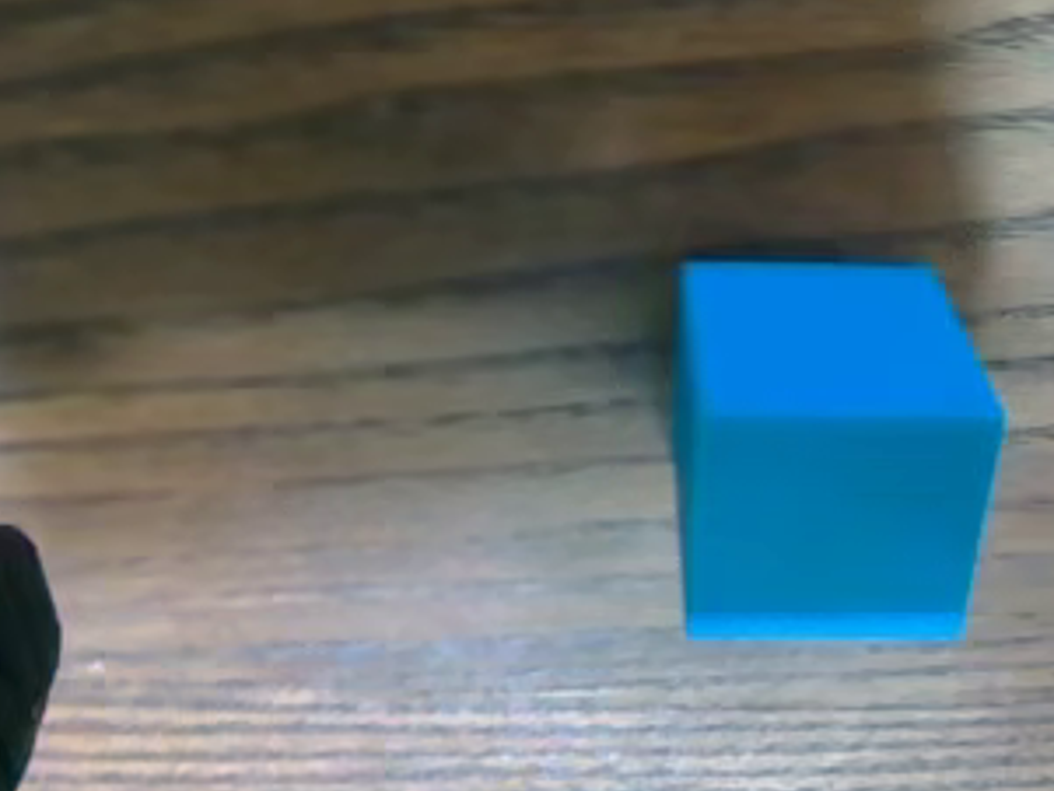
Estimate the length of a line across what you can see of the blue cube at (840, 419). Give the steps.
Real span ≈ 3.5 cm
Endpoints: (840, 264), (840, 635)
Span in the image = 635 - 264 = 371 px
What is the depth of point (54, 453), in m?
0.126
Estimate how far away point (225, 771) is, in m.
0.150
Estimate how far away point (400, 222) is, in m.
0.114
